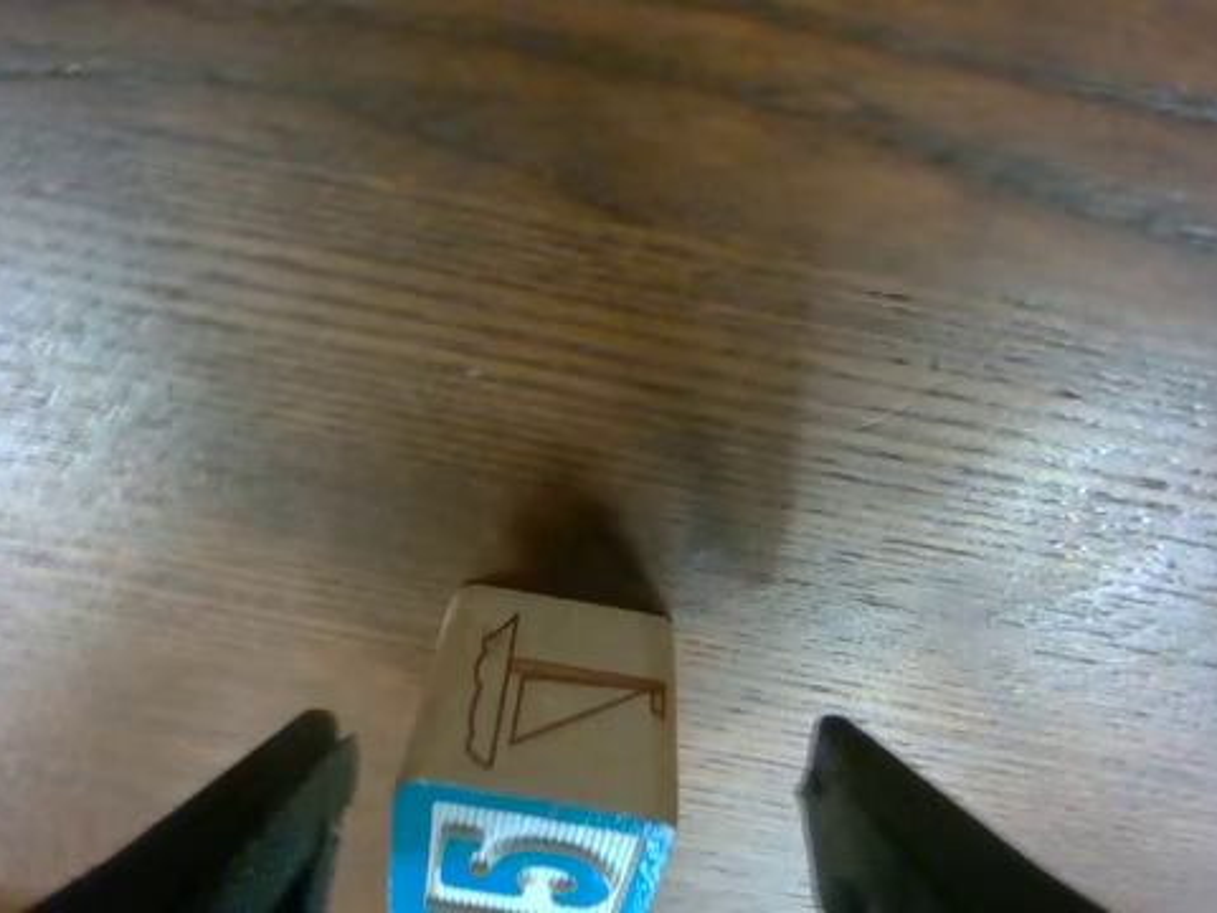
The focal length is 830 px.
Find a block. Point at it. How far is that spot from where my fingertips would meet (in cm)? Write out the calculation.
Where the fingertips would meet: at (569, 756), depth ~ 9.5 cm
Block: at (536, 810), depth ~ 8.5 cm
Forward = object depth - fingertip depth = 8.5 - 9.5 = -1.0 cm
Right of the fingertips ~ -0.3 cm
Down from the fingertips ~ 0.2 cm
Straight-line distance = sqrt(forward**2 + right**2 + down**2) = sqrt((-1.0)**2 + (-0.3)**2 + 0.2**2) = 1.1 cm
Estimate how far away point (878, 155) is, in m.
0.077
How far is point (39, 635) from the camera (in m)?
0.124
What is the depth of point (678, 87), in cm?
7.5
